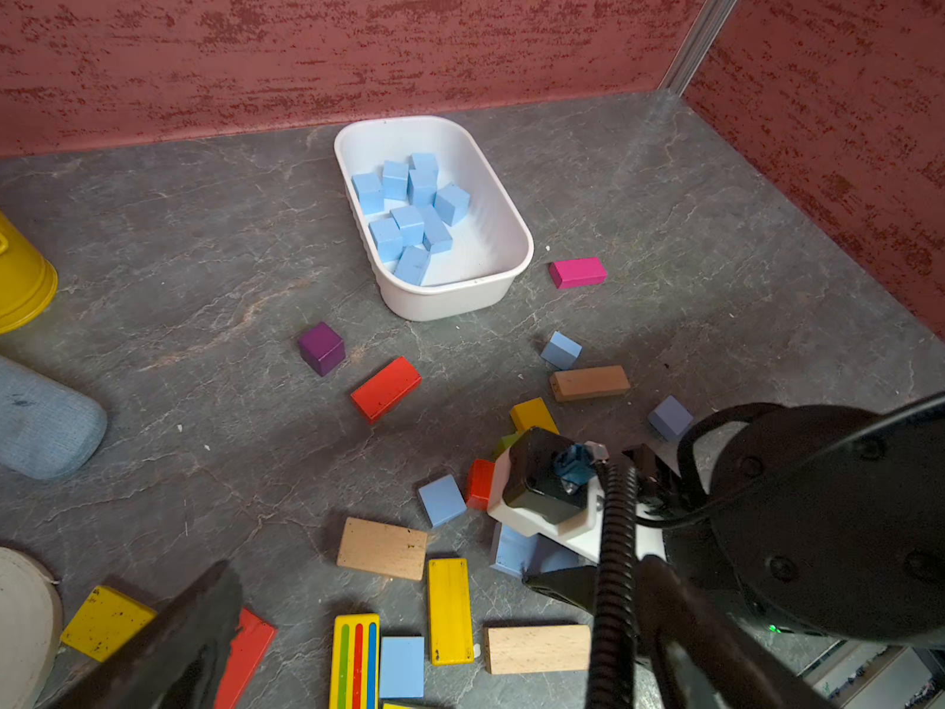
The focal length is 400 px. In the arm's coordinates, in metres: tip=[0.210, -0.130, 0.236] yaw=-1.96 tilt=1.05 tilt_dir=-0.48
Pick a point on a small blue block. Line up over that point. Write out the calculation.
Small blue block: pixel (443, 500)
Spot straight below the gripper: (392, 608)
Gap right in the image ≈ 0.036 m
Gap up in the image ≈ 0.068 m
Image right, in the arm's axes = (cos(yaw), sin(yaw)) = (cos(-1.96), sin(-1.96)) = (-0.379, -0.925)
Image up, in the arm's axes = (-sin(yaw), cos(yaw)) = (0.925, -0.379)
Move = gap right × image right + gap up × image up = 0.036 × (-0.379, -0.925) + 0.068 × (0.925, -0.379) = (0.049, -0.059) m
New position = tip + move = (0.210, -0.130) + (0.049, -0.059) = (0.259, -0.189) m
Length of the move = √(0.049² + (-0.059)²) = 0.077 m
Lined up before the move (within 0.02 m)? 0.077 ≥ 0.02, so no
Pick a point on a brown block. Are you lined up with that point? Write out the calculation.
Brown block: pixel (384, 550)
Spot straight below the gripper: (392, 608)
Gap right in the image ≈ -0.009 m
Gap up in the image ≈ 0.032 m
Image right, in the arm's axes = (cos(yaw), sin(yaw)) = (cos(-1.96), sin(-1.96)) = (-0.379, -0.925)
Image up, in the arm's axes = (-sin(yaw), cos(yaw)) = (0.925, -0.379)
Move = gap right × image right + gap up × image up = -0.009 × (-0.379, -0.925) + 0.032 × (0.925, -0.379) = (0.033, -0.004) m
New position = tip + move = (0.210, -0.130) + (0.033, -0.004) = (0.243, -0.134) m
Length of the move = √(0.033² + (-0.004)²) = 0.033 m
Lined up (within 0.02 m)? 0.033 ≥ 0.02, so no
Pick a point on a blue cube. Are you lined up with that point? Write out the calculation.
Blue cube: pixel (450, 202)
Spot straight below the gripper: (392, 608)
Gap right in the image ≈ 0.046 m
Gap up in the image ≈ 0.380 m
Image right, in the arm's axes = (cos(yaw), sin(yaw)) = (cos(-1.96), sin(-1.96)) = (-0.379, -0.925)
Image up, in the arm's axes = (-sin(yaw), cos(yaw)) = (0.925, -0.379)
Move = gap right × image right + gap up × image up = 0.046 × (-0.379, -0.925) + 0.380 × (0.925, -0.379) = (0.334, -0.187) m
New position = tip + move = (0.210, -0.130) + (0.334, -0.187) = (0.544, -0.317) m
Length of the move = √(0.334² + (-0.187)²) = 0.383 m
Lined up (within 0.02 m)? 0.383 ≥ 0.02, so no
